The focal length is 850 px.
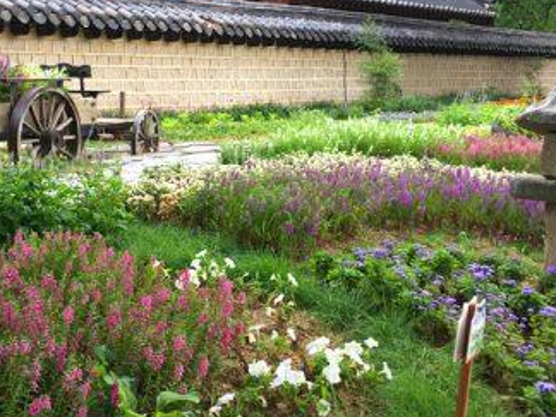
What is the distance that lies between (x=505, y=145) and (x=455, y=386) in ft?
23.3

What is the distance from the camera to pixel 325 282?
4724mm

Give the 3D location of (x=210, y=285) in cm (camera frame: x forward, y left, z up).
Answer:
(424, 34, -38)

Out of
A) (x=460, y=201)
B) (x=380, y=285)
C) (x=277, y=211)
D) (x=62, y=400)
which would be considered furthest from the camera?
(x=460, y=201)

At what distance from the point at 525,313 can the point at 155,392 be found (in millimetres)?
2278

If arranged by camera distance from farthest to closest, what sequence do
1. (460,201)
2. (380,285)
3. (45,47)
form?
1. (45,47)
2. (460,201)
3. (380,285)

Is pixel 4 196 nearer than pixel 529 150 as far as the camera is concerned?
Yes

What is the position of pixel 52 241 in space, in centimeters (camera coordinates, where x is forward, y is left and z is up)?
(408, 110, -16)

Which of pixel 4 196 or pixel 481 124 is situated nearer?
pixel 4 196

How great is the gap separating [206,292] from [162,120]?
11.5 meters

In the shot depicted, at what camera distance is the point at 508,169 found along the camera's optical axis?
9459 mm

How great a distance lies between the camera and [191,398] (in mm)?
2962

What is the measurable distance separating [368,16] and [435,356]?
62.0 ft

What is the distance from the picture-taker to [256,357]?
12.0 ft

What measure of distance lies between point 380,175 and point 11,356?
4.71 metres

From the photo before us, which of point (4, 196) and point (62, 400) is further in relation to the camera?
point (4, 196)

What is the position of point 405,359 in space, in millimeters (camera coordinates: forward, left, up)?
(3850, -555, -659)

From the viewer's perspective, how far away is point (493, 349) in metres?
3.86

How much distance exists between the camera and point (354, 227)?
19.4 ft

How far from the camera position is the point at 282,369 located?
130 inches

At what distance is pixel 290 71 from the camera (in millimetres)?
19243

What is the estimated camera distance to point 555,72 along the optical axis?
3143 cm

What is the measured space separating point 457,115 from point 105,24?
241 inches
